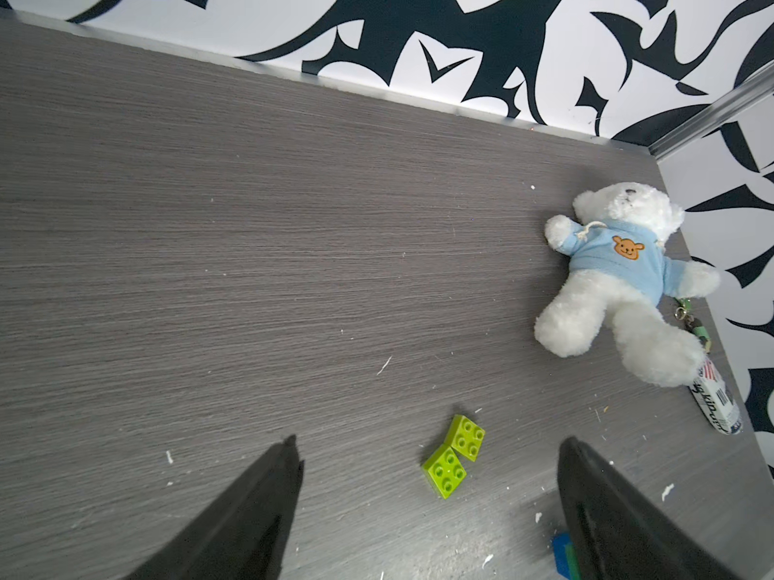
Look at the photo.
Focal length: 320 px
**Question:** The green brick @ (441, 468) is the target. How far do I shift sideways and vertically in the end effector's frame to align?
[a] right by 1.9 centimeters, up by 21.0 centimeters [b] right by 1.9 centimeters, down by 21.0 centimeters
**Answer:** [b]

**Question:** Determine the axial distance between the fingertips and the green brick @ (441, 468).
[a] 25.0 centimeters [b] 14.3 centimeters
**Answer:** [b]

